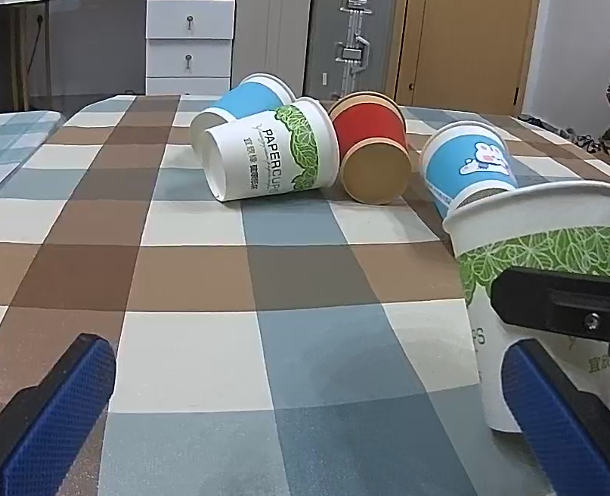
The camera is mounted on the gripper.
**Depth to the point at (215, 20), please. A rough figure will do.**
6 feet

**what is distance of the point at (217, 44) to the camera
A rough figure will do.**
6 feet

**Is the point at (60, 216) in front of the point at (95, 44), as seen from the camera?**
yes

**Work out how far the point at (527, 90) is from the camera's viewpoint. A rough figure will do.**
9 feet

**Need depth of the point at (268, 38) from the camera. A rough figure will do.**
6 feet

